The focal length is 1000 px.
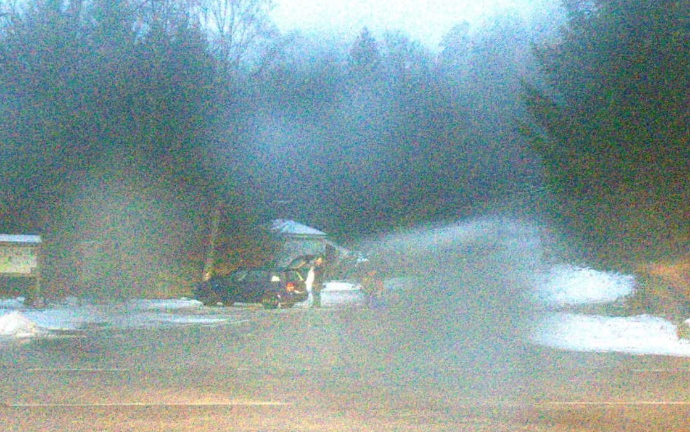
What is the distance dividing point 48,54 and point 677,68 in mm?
20642

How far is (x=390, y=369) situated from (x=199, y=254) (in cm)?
2814

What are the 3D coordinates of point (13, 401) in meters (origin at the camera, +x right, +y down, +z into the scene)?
(-3.67, 1.95, 10.98)

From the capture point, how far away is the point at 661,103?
111 ft

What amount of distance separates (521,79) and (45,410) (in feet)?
107

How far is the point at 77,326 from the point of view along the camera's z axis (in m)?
26.3

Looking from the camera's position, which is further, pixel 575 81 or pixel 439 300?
pixel 439 300

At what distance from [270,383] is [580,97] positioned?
91.2ft

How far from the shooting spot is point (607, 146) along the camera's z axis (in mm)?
37537

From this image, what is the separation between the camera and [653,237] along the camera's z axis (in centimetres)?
3542

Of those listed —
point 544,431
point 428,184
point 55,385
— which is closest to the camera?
point 544,431

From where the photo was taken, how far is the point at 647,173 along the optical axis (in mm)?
38432

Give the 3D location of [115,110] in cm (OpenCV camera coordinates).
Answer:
(-791, -346, 3455)

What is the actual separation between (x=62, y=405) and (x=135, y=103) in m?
24.8

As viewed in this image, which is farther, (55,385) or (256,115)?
(256,115)

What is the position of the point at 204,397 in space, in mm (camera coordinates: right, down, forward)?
(-1572, 1930, 11088)

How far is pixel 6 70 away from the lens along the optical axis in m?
32.1

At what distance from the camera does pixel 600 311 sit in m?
34.9

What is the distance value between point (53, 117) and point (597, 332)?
63.7ft

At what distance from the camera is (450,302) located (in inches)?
1583

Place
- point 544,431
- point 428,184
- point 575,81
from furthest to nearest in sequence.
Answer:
point 428,184, point 575,81, point 544,431

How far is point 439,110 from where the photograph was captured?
2669 inches

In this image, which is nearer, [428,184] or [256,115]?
[256,115]
